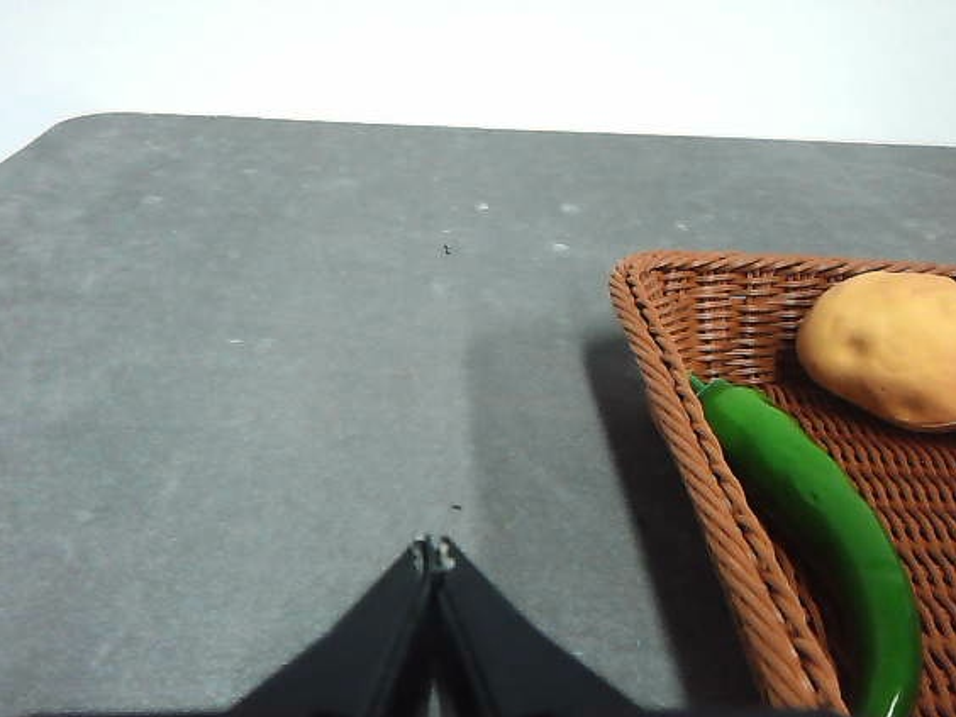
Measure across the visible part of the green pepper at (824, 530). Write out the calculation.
True span ≈ 12.6 cm
Endpoints: (753, 388), (911, 705)
Span in pixels = √((911 - 753)² + (705 - 388)²) = 354 px
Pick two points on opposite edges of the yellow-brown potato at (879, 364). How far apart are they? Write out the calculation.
True span ≈ 6.1 cm
Endpoints: (879, 272), (879, 416)
Span in pixels = 416 - 272 = 144 px
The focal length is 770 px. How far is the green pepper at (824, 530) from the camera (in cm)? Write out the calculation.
Depth = focal length · true span / span in pixels = 770 · 12.6 / 354 = 27.4 cm
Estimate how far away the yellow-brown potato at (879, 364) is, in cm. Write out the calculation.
Depth = focal length · true span / span in pixels = 770 · 6.1 / 144 = 32.6 cm
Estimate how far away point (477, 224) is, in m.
0.541
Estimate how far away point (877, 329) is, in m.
0.311
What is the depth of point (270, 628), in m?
0.256
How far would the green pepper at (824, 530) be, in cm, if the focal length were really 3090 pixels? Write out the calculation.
Depth = focal length · true span / span in pixels = 3090 · 12.6 / 354 = 110.0 cm
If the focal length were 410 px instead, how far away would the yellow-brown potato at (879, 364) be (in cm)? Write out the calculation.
Depth = focal length · true span / span in pixels = 410 · 6.1 / 144 = 17.4 cm
